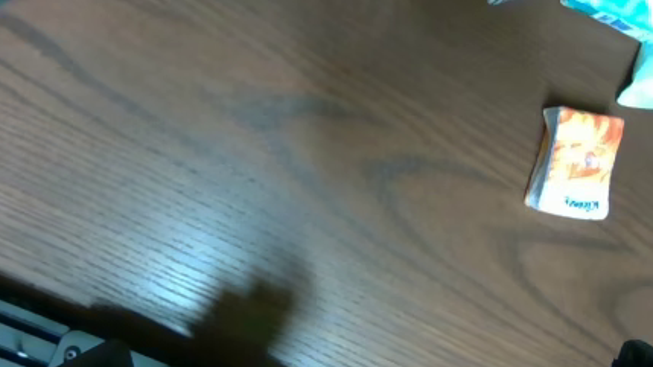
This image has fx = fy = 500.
1. What's the camera's distance to the point at (563, 265)?
[a] 358 millimetres
[b] 165 millimetres
[c] 778 millimetres
[d] 1687 millimetres
a
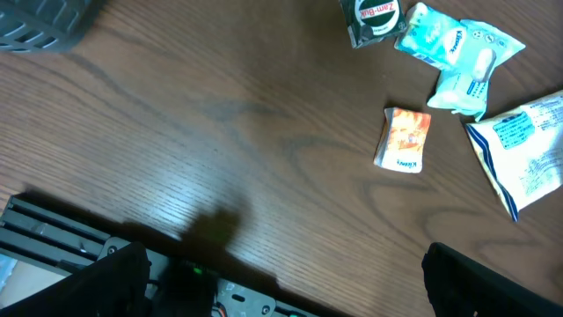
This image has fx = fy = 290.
2. What's the camera's distance to the point at (432, 254)?
[a] 43 millimetres
[b] 193 millimetres
[c] 91 millimetres
[d] 409 millimetres
c
